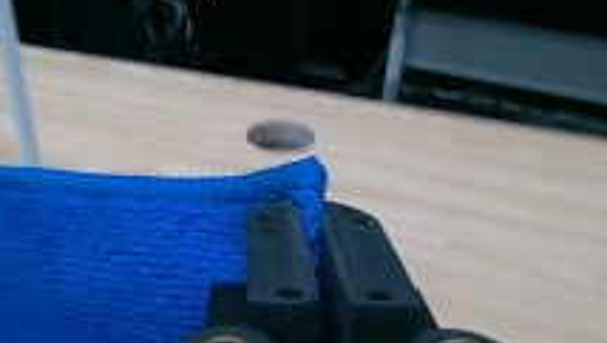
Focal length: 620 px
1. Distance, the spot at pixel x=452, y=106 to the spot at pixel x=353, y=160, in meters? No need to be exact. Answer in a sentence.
The 3D distance between the spot at pixel x=452, y=106 and the spot at pixel x=353, y=160 comes to 1.74 m.
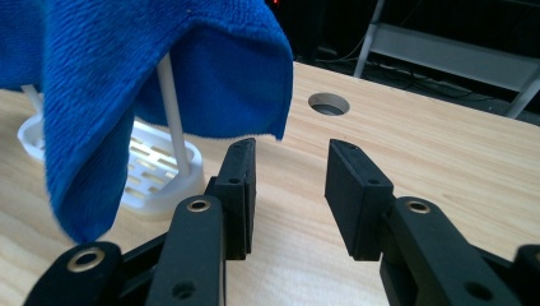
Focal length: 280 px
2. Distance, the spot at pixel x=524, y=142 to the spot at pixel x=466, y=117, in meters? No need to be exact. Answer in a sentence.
The 3D distance between the spot at pixel x=524, y=142 and the spot at pixel x=466, y=117 comes to 0.06 m.
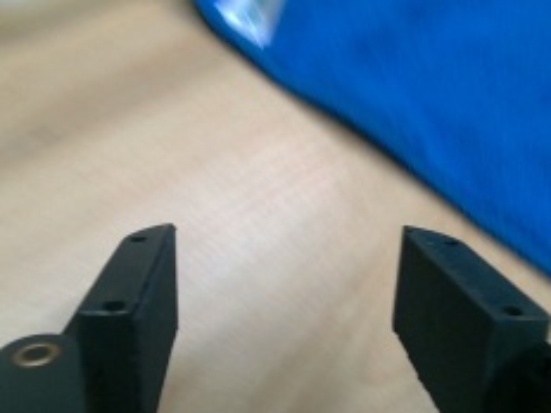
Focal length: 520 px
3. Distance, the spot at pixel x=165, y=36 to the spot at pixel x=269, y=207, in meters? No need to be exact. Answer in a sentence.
The 3D distance between the spot at pixel x=165, y=36 and the spot at pixel x=269, y=207 comes to 0.09 m.
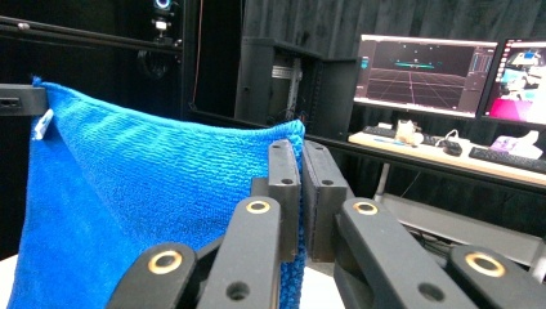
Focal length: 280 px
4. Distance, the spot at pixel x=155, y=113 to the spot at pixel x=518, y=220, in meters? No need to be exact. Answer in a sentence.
The 3D distance between the spot at pixel x=155, y=113 and the spot at pixel x=518, y=220 comes to 2.12 m.
